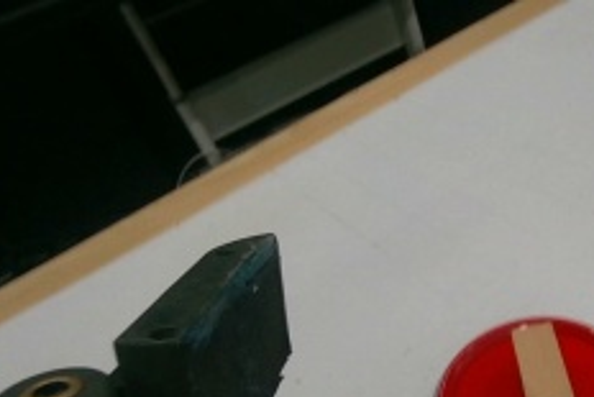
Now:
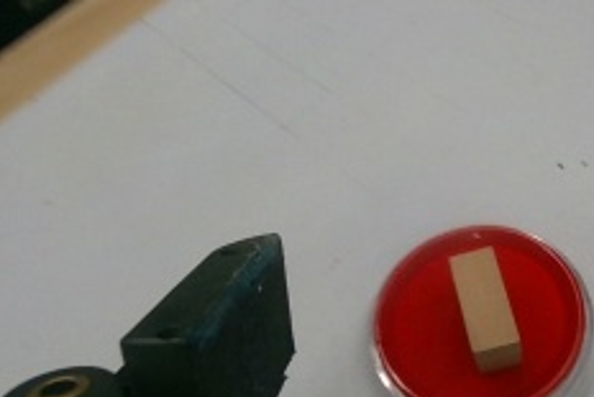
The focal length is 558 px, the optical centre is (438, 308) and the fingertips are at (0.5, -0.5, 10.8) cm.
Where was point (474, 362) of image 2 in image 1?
out of view
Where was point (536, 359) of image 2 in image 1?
out of view
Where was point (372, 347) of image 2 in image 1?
out of view
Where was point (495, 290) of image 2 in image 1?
[552, 356]
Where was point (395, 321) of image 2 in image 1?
[458, 395]
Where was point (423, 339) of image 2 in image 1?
out of view
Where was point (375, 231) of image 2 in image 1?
[445, 324]
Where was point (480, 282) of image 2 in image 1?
[539, 348]
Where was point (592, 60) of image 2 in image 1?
out of view
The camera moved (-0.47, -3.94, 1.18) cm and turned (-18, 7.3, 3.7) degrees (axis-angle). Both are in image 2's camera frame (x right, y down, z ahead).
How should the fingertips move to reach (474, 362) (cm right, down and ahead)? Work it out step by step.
In image 1: out of view, so can't triangulate
Depth by eye ~ 19.2 cm
Right of the camera = (x - centre x) * depth / focal length = (474 - 438) * 19.2 / 558 = 1.2 cm
Down from the camera = (y - centre y) * depth / focal length = (362 - 308) * 19.2 / 558 = 1.9 cm
From the fingertips = (right, down, depth) - fingertips = (1.2, 1.9, 19.2) - (0.5, -0.5, 10.8) = (0.7, 2.4, 8.4) cm
Would closing now pinch that exact spot? no
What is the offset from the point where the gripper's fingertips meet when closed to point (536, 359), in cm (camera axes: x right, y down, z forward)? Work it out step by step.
In image 1: out of view, so can't triangulate
Depth by eye ~ 18.9 cm
Right of the camera = (x - centre x) * depth / focal length = (536 - 438) * 18.9 / 558 = 3.3 cm
Down from the camera = (y - centre y) * depth / focal length = (359 - 308) * 18.9 / 558 = 1.7 cm
From the fingertips = (right, down, depth) - fingertips = (3.3, 1.7, 18.9) - (0.5, -0.5, 10.8) = (2.8, 2.2, 8.1) cm
Would closing now pinch that exact spot? no
